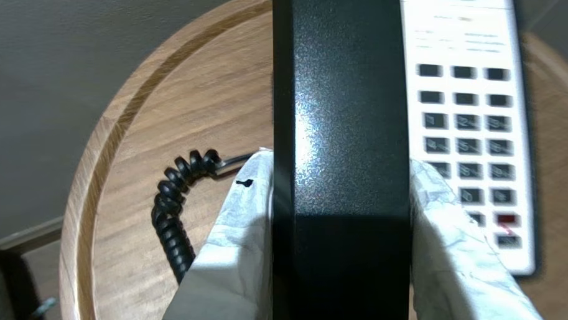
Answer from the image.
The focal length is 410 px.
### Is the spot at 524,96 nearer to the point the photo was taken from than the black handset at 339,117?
Nope

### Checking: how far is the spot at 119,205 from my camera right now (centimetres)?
26.0 cm

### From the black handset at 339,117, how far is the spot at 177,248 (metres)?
0.182 m

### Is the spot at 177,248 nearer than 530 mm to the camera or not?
Yep

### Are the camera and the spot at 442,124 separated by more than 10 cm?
Yep

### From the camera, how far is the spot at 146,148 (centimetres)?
27.4 cm

